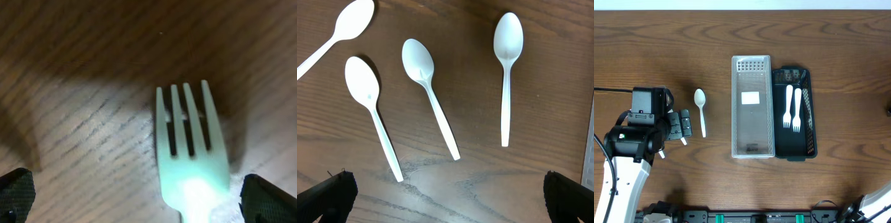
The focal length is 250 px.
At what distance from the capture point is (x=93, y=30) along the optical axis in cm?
7.6

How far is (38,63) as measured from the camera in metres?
0.080

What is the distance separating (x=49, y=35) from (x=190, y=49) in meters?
0.045

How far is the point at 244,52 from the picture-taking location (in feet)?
0.267

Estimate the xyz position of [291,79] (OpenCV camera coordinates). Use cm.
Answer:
(4.9, -1.1, 8.6)

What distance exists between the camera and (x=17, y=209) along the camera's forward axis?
0.085 meters

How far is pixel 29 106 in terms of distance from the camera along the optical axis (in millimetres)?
87

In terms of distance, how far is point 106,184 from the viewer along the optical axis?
0.347 ft

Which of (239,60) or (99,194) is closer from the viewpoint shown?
(239,60)

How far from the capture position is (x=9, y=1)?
7.1 cm

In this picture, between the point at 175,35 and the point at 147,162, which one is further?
the point at 147,162

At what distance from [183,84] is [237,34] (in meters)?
0.023

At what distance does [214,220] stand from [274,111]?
0.059m

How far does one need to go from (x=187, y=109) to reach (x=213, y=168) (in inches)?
0.89

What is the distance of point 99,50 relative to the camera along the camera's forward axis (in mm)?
79

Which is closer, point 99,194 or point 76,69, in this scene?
point 76,69

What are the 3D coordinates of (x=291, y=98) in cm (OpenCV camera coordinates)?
(5.1, -0.5, 9.0)

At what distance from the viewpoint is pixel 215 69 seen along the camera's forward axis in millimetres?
84

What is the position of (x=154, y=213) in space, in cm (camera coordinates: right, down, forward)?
(0.3, 4.6, 11.5)

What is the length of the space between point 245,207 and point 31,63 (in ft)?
0.303
